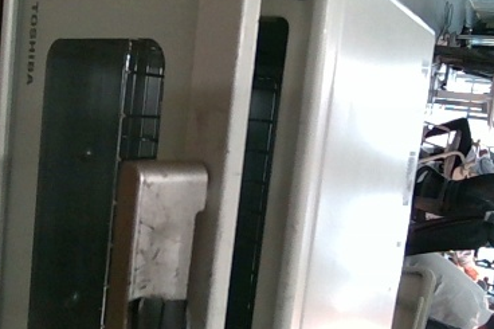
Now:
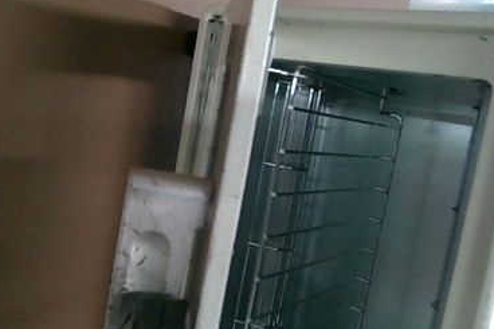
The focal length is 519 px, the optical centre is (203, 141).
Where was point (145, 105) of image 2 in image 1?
out of view
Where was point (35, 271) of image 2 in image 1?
out of view
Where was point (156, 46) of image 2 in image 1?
out of view
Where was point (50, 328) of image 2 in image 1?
out of view
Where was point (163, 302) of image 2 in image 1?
on the gripper
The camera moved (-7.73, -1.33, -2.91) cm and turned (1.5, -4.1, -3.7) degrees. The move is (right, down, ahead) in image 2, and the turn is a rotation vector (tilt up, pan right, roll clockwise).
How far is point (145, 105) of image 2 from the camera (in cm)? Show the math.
In image 1: out of view, so can't triangulate
Estimated depth: about 32.6 cm
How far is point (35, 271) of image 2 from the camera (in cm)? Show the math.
In image 1: out of view, so can't triangulate
Estimated depth: about 28.1 cm
